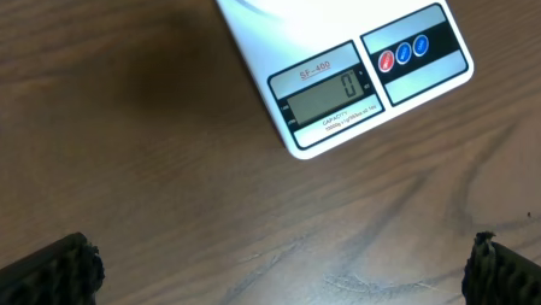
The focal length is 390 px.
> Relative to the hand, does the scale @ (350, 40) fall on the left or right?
Looks like right.
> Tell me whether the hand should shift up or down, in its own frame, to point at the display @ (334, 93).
Move the gripper down.
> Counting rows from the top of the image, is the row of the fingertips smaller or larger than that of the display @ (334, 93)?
The row number is larger for the fingertips.
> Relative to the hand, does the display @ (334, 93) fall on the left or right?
Looks like right.
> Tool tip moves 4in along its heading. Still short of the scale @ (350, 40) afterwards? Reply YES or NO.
YES.
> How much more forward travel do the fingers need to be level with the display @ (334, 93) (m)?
0.182m along the approach axis.
